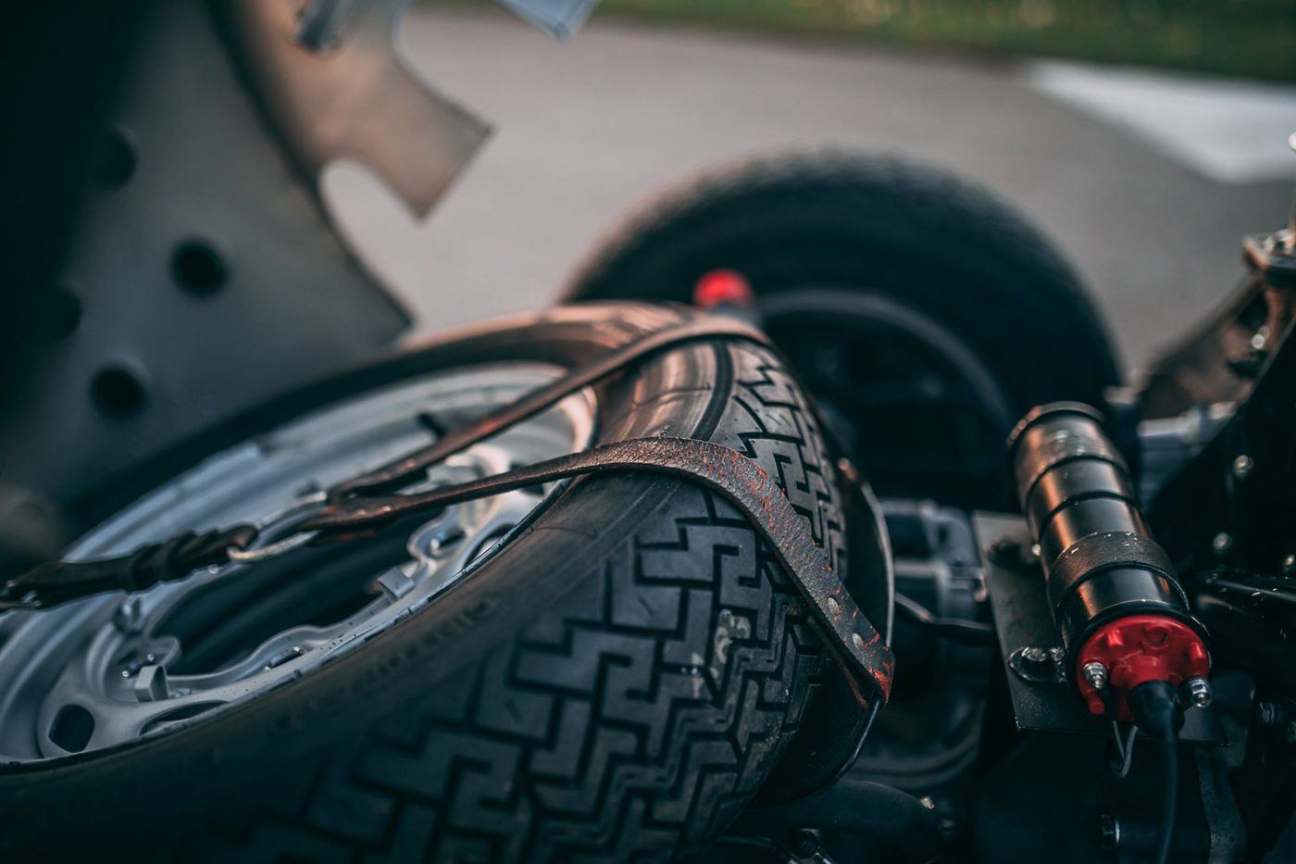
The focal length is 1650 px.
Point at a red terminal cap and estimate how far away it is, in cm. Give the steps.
Pixel: (1140, 657)
Edges: (1076, 675), (1201, 641)
Span in pixels = sqrt((1201 - 1076)^2 + (675 - 641)^2) = 130 px
Physical span ≈ 5.2 cm
Depth = focal length * physical span / span in pixels = 1650 * 5.2 / 130 = 66.0 cm
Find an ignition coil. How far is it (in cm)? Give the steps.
Pixel: (1104, 563)
Edges: (1040, 407), (1185, 701)
Span in pixels = sqrt((1185 - 1040)^2 + (701 - 407)^2) = 328 px
Physical span ≈ 13.6 cm
Depth = focal length * physical span / span in pixels = 1650 * 13.6 / 328 = 68.4 cm
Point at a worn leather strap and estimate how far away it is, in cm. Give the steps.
Pixel: (710, 474)
Edges: (332, 505), (877, 630)
Span in pixels = sqrt((877 - 332)^2 + (630 - 505)^2) = 559 px
Physical span ≈ 22.7 cm
Depth = focal length * physical span / span in pixels = 1650 * 22.7 / 559 = 67.0 cm
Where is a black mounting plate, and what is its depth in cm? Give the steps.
Pixel: (1042, 632)
Edges: (972, 518), (1205, 744)
Span in pixels = sqrt((1205 - 972)^2 + (744 - 518)^2) = 325 px
Physical span ≈ 14.6 cm
Depth = focal length * physical span / span in pixels = 1650 * 14.6 / 325 = 74.1 cm
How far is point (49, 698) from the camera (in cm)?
75.6
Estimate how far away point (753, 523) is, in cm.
65.7
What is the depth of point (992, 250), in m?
1.006
